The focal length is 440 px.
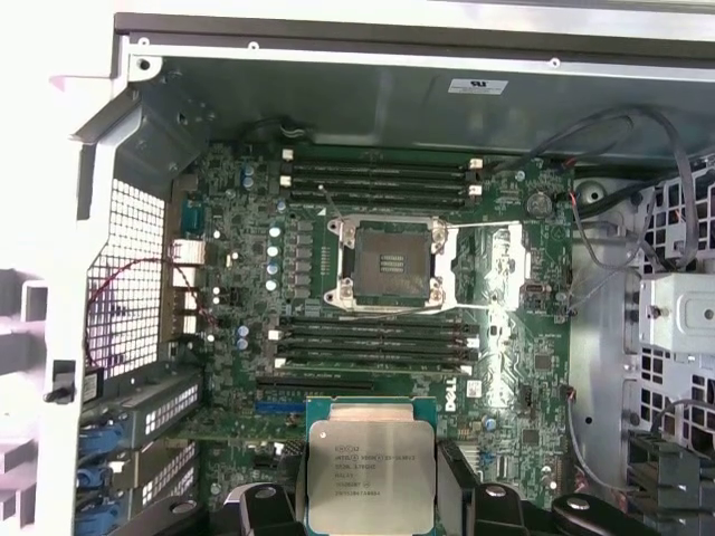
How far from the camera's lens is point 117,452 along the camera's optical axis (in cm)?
23.1

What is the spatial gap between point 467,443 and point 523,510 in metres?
0.25

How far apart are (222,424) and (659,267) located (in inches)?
13.18

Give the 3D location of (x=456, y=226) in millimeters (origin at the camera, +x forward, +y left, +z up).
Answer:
(332, -74, 36)

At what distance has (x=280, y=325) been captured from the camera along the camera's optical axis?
1.081ft

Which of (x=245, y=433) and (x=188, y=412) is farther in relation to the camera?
(x=188, y=412)

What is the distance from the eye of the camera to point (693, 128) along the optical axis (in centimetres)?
27.6

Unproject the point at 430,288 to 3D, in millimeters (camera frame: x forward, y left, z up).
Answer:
(344, -56, -12)

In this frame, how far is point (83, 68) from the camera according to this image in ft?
0.65

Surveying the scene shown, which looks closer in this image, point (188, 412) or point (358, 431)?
point (358, 431)

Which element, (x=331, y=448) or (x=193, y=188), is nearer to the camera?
(x=331, y=448)

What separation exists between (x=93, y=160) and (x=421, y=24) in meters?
0.17

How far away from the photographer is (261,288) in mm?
344

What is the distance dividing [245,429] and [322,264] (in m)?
0.13

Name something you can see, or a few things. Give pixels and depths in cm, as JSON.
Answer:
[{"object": "cpu", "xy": [369, 472], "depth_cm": 14.3}]

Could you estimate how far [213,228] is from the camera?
0.35 meters

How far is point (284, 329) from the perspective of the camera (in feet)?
1.09

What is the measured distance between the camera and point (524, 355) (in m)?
0.35
